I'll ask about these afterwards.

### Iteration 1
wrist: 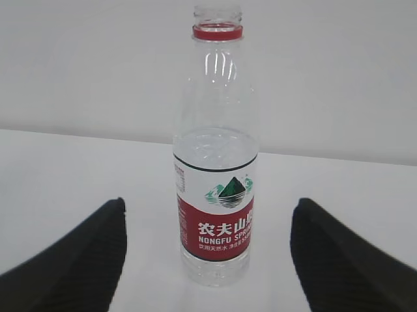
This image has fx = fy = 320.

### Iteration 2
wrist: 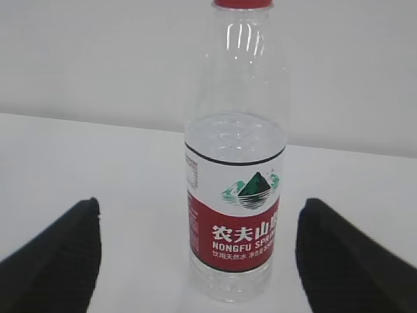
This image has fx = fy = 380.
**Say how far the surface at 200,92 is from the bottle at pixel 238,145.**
approx. 3.7 cm

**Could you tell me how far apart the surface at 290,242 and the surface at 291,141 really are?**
approx. 18.8 cm

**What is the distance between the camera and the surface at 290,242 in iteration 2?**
approx. 34.3 cm

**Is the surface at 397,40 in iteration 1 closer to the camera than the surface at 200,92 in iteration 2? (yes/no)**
no

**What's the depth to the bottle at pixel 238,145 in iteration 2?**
approx. 21.5 cm

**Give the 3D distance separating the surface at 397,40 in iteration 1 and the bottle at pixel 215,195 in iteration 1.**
approx. 32.3 cm

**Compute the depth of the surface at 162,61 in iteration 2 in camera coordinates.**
approx. 47.6 cm

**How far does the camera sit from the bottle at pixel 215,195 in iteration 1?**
approx. 22.8 cm

